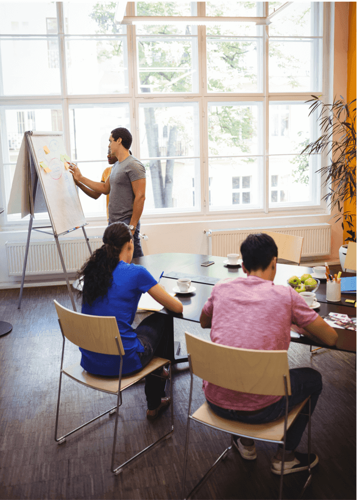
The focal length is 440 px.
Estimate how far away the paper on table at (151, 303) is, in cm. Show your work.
Endpoints: (137, 307), (163, 307)
Real span ≈ 14.2 cm
Span in pixels = 163 - 137 = 26 px
Depth = focal length · real span / span in pixels = 440 · 14.2 / 26 = 240.3 cm
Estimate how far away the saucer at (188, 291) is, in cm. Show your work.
Endpoints: (172, 290), (196, 289)
Real span ≈ 13.7 cm
Span in pixels = √((196 - 172)² + (290 - 289)²) = 24 px
Depth = focal length · real span / span in pixels = 440 · 13.7 / 24 = 251.2 cm
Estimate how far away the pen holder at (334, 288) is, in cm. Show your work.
Endpoints: (333, 279), (333, 301)
Real span ≈ 11.4 cm
Span in pixels = 301 - 279 = 22 px
Depth = focal length · real span / span in pixels = 440 · 11.4 / 22 = 228.0 cm
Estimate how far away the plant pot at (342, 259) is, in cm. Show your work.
Endpoints: (342, 245), (351, 272)
Real span ≈ 33.8 cm
Span in pixels = √((351 - 342)² + (272 - 245)²) = 28 px
Depth = focal length · real span / span in pixels = 440 · 33.8 / 28 = 531.1 cm
